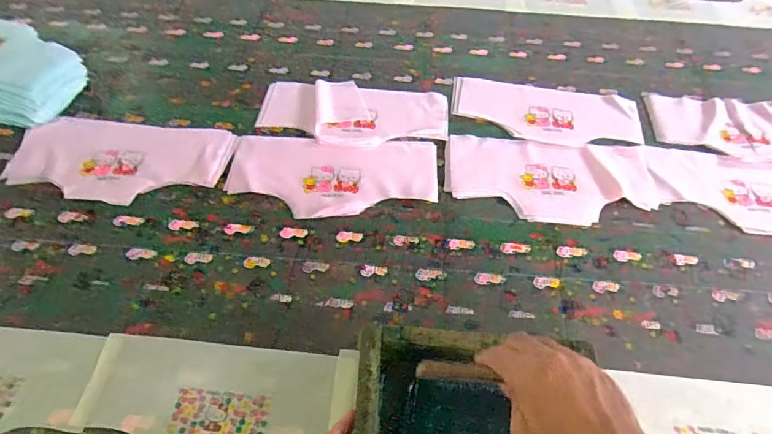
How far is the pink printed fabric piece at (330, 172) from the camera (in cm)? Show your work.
Edges: (227, 175), (437, 182)
Physical span ≈ 31.5 cm
Span in the image = √((437 − 227)² + (182 − 175)²) = 210 px
Focal length ≈ 460 px
Distance = focal length × physical span / span in the image = 460 × 31.5 / 210 = 69.0 cm
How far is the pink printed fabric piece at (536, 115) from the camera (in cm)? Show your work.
Edges: (451, 105), (642, 127)
Physical span ≈ 33.1 cm
Span in the image = √((642 − 451)² + (127 − 105)²) = 192 px
Distance = focal length × physical span / span in the image = 460 × 33.1 / 192 = 79.3 cm
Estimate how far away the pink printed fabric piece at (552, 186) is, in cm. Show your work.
Edges: (444, 172), (657, 188)
Physical span ≈ 32.5 cm
Span in the image = √((657 − 444)² + (188 − 172)²) = 214 px
Distance = focal length × physical span / span in the image = 460 × 32.5 / 214 = 69.9 cm
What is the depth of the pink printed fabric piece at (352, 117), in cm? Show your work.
Edges: (259, 109), (448, 120)
Physical span ≈ 31.8 cm
Span in the image = √((448 − 259)² + (120 − 109)²) = 189 px
Distance = focal length × physical span / span in the image = 460 × 31.8 / 189 = 77.4 cm
